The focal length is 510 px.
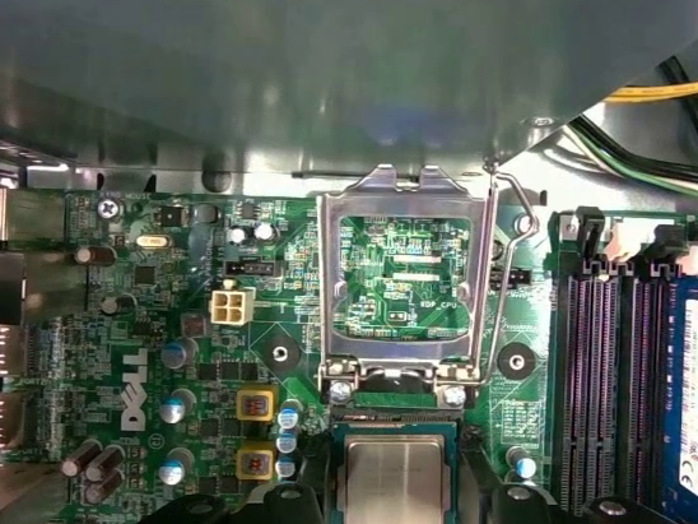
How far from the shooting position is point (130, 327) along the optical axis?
0.16 meters

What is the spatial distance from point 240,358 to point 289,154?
0.07 meters

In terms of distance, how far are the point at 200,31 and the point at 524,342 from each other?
134 millimetres

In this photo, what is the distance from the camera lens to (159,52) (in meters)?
0.07

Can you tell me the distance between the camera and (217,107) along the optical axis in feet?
0.30

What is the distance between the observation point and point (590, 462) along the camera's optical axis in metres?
0.15

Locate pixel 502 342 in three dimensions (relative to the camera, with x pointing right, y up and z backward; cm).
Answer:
(4.9, -2.5, -15.9)

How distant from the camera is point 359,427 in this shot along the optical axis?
152 millimetres

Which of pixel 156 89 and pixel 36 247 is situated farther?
pixel 36 247

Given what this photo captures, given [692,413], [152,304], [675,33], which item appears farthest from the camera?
[152,304]

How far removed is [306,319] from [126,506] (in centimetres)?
8.3

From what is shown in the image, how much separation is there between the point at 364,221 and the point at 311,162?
0.03 m

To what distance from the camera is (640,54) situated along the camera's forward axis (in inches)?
2.38

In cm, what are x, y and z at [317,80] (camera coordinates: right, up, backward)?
(-0.5, 2.7, -7.6)

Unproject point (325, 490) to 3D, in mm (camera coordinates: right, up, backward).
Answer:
(-6, -54, -121)

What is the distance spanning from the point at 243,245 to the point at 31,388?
83mm

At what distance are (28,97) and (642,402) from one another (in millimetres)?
176

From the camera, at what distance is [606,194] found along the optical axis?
0.539ft

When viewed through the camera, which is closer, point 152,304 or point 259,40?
point 259,40

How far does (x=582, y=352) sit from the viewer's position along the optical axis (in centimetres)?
15.6

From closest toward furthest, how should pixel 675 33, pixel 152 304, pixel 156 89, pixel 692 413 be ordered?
pixel 675 33, pixel 156 89, pixel 692 413, pixel 152 304

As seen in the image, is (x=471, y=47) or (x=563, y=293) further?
(x=563, y=293)

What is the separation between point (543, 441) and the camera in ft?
0.52
